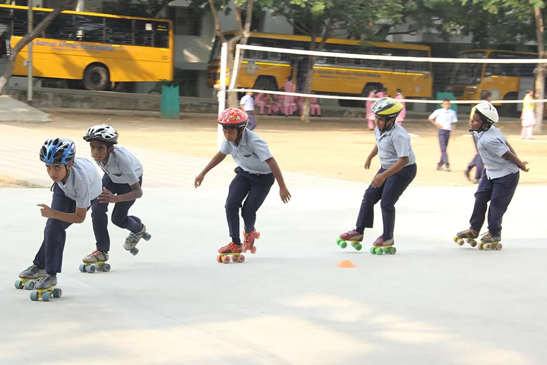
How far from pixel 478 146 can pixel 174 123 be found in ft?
69.6

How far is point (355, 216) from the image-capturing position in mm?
10328

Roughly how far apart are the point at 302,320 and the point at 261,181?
2169 mm

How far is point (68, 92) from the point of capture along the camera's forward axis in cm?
3120

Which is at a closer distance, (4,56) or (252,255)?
(252,255)

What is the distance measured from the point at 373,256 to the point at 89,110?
80.5ft

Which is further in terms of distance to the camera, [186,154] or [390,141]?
[186,154]

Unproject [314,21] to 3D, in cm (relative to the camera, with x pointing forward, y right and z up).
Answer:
(3322, 169, 663)

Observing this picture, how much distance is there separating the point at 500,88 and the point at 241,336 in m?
31.8

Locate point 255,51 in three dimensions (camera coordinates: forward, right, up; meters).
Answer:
(33.22, -0.73, 5.41)

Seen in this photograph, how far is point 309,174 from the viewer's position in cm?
1522

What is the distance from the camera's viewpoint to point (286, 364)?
14.6 ft

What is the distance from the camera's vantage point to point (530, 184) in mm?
14844

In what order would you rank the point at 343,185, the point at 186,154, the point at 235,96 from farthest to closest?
1. the point at 235,96
2. the point at 186,154
3. the point at 343,185

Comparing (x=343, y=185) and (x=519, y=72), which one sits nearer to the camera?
(x=343, y=185)

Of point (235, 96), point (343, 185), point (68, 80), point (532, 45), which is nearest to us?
point (343, 185)

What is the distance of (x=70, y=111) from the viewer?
2973 centimetres

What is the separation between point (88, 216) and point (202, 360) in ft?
18.0

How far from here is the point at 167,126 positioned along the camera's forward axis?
27.2 metres

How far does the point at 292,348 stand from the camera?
4.73 metres

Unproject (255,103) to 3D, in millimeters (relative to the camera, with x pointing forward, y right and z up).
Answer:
(33906, -748, 3337)

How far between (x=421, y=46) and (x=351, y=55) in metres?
20.4

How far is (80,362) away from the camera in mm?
4352
